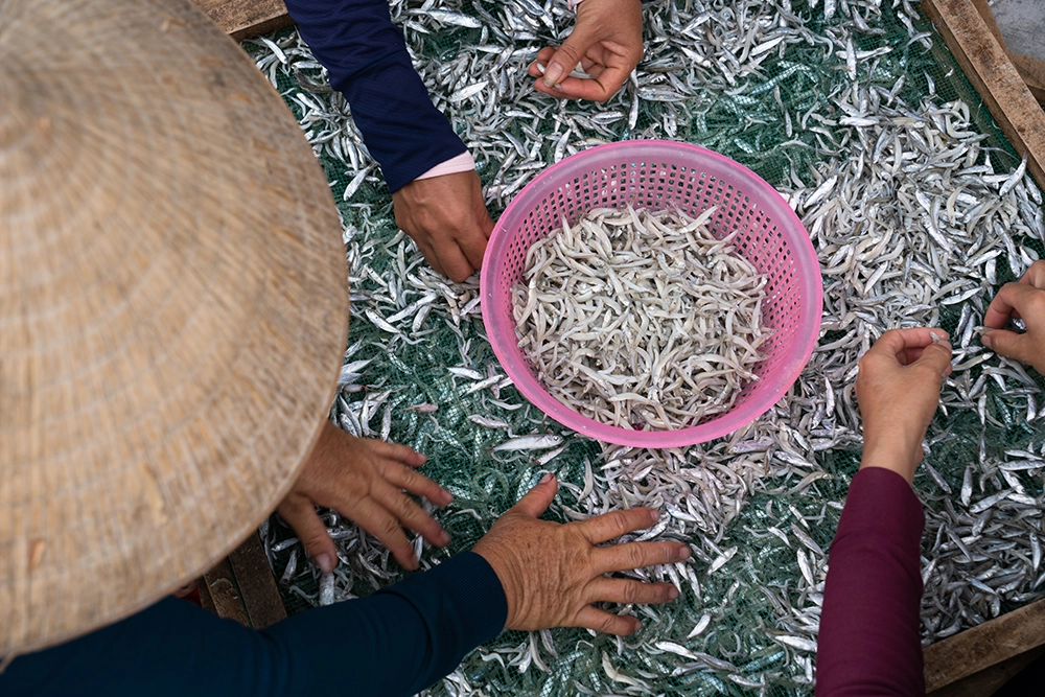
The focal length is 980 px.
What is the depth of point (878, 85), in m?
0.940
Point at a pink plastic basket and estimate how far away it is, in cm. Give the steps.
Location: (663, 190)
Endpoints: (496, 225), (822, 300)
Size in the image = √((822 − 496)² + (300 − 225)²) = 335 px
Physical size ≈ 29.2 cm
Depth = focal length × physical size ÷ size in the image = 980 × 29.2 ÷ 335 = 85.4 cm
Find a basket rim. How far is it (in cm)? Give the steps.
Location: (718, 422)
Endpoints: (483, 297), (821, 297)
Size in the image = 821 − 483 = 338 px
Physical size ≈ 27.8 cm
Depth = focal length × physical size ÷ size in the image = 980 × 27.8 ÷ 338 = 80.6 cm
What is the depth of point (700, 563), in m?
0.839
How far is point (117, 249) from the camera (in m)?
0.481
